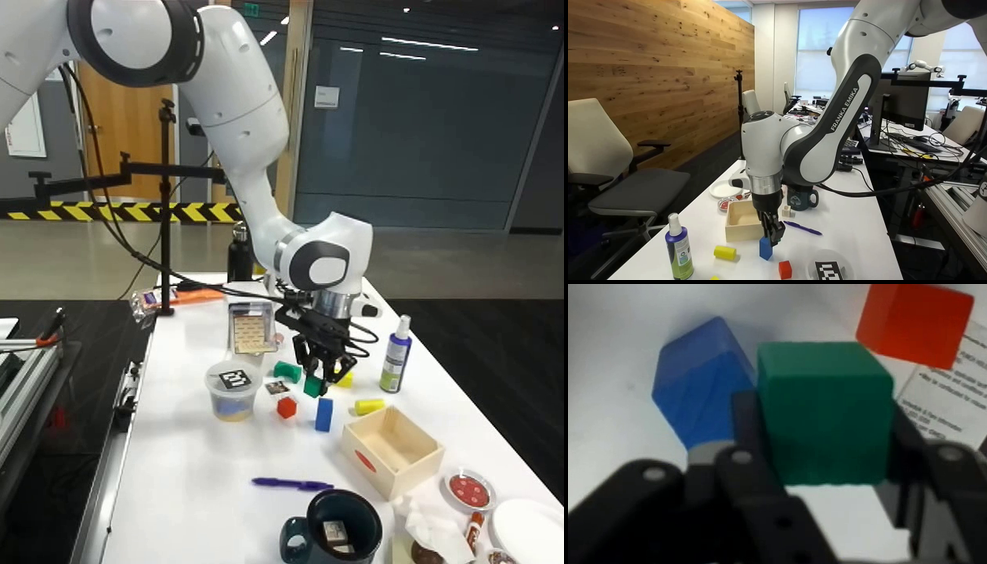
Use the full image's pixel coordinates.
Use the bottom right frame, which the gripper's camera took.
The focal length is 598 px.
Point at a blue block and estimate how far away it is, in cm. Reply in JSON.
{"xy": [701, 384], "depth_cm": 18.8}
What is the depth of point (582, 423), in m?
0.254
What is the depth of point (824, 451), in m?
0.144
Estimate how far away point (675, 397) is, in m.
0.189
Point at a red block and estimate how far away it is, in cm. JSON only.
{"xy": [918, 322], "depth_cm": 21.4}
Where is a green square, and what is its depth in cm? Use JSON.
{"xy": [830, 425], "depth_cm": 14.2}
